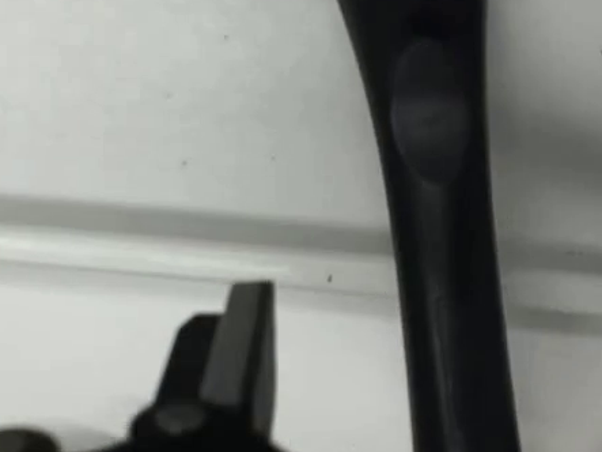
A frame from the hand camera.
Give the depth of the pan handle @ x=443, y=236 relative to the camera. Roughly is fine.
About 24 cm.
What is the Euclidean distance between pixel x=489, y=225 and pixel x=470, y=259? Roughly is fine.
About 1 cm.
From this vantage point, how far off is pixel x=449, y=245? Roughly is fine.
About 24 cm.
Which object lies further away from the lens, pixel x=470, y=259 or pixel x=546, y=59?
Pixel x=546, y=59.
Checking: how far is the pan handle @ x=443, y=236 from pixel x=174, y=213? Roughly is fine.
About 11 cm.
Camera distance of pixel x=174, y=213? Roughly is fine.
About 32 cm.
